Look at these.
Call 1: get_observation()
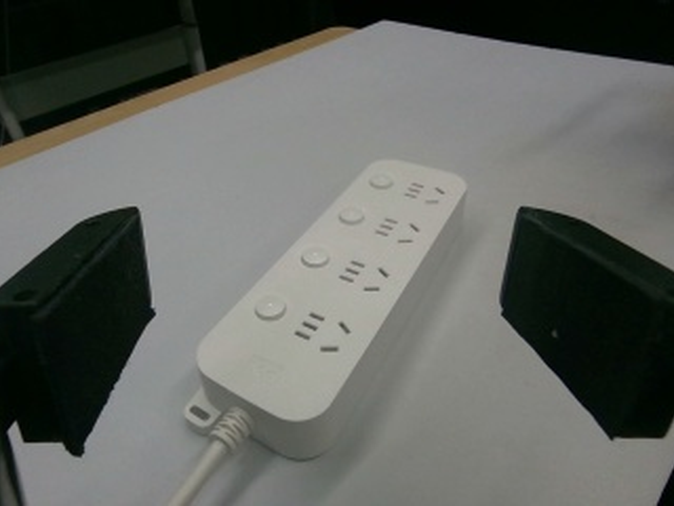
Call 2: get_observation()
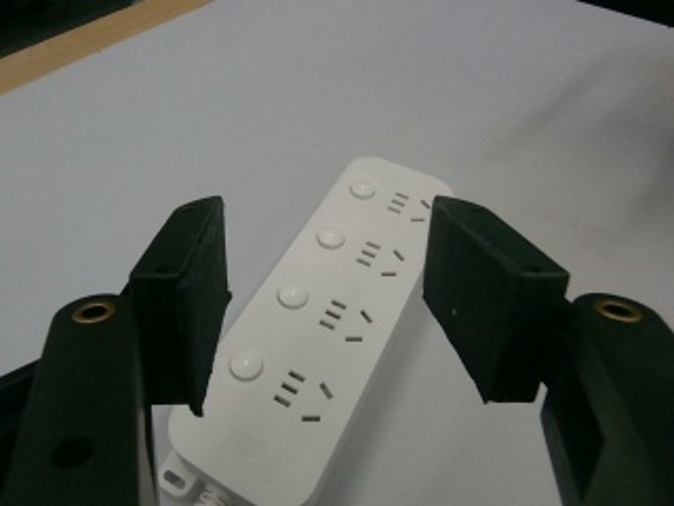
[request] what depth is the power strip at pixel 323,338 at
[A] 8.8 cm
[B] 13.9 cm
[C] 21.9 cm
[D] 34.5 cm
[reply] C
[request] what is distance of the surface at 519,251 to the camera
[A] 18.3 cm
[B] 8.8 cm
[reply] B
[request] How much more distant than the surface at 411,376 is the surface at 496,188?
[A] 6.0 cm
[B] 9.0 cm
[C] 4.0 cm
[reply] B
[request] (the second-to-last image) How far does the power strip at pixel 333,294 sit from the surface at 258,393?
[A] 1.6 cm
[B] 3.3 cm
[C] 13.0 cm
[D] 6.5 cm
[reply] D
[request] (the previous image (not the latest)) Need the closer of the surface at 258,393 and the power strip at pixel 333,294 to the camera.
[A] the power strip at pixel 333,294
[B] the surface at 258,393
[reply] B
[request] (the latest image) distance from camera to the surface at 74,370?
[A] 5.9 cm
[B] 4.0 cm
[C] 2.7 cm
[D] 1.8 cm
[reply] A
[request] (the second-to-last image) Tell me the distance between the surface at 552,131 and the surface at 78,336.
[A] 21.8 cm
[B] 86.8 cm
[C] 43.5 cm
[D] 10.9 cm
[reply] C
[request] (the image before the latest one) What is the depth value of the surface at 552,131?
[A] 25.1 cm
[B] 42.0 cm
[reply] B
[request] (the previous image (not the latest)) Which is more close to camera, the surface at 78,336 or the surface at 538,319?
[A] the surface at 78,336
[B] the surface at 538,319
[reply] A
